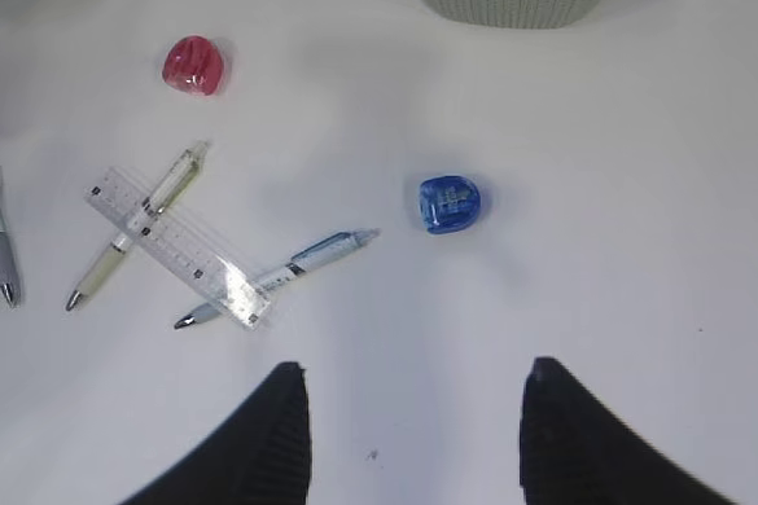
Prompt: Is it accurate to tell a viewer of this photo that the blue pencil sharpener at [447, 203] sits on the left side of the red pencil sharpener at [193, 62]?
Response: no

Prompt: From the camera's view, does putting your hand on the right side of the red pencil sharpener at [193, 62] and pushing move the red pencil sharpener at [193, 62] toward the blue pencil sharpener at [447, 203]?
Response: no

Prompt: With y measured downward from the top of the image, whose center has the lower y number, the blue pencil sharpener at [447, 203] or the red pencil sharpener at [193, 62]?
Response: the red pencil sharpener

